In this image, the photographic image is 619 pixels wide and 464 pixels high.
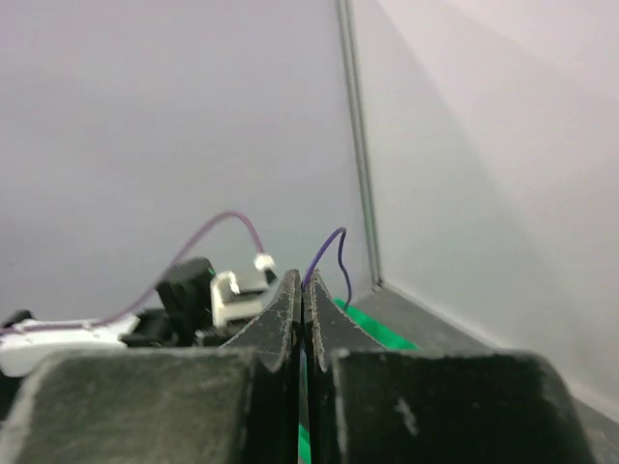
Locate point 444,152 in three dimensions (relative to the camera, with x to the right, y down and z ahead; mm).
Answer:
(304, -179, 838)

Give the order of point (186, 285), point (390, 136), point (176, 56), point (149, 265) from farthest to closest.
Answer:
point (390, 136) → point (149, 265) → point (176, 56) → point (186, 285)

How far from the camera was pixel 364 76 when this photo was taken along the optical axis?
3.187 ft

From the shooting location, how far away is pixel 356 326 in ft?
0.299

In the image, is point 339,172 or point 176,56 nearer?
point 176,56

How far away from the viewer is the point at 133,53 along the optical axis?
0.724 metres

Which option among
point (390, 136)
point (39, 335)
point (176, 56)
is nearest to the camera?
point (39, 335)

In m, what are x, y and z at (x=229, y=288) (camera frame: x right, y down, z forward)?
(-0.084, 0.060, 0.408)

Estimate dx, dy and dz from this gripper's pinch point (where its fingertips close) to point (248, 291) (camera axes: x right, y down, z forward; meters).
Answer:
(-0.062, 0.045, 0.258)

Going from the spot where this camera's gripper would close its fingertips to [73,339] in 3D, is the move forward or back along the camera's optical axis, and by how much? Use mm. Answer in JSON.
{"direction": "forward", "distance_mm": 335}

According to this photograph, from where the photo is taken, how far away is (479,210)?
811mm

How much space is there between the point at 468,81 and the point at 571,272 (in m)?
0.406

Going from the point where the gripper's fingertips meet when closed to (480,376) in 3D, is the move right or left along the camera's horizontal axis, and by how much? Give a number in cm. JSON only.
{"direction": "right", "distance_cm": 1.7}

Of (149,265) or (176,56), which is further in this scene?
(149,265)

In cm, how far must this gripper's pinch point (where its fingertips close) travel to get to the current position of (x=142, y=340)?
40.0

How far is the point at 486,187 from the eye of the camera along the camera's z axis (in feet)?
2.547

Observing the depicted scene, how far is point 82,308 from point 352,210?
728 millimetres

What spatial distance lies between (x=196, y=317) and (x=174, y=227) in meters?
0.451

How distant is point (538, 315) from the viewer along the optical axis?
0.774 meters

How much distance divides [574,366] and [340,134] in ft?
3.374

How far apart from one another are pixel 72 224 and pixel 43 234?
0.173 ft

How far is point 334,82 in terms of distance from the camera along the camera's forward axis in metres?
0.966

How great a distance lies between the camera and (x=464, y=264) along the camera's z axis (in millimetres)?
899

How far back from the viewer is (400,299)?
1105 millimetres

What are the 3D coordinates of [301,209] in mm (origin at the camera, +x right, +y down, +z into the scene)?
(-18, -63, 1026)

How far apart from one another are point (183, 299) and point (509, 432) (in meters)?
0.455
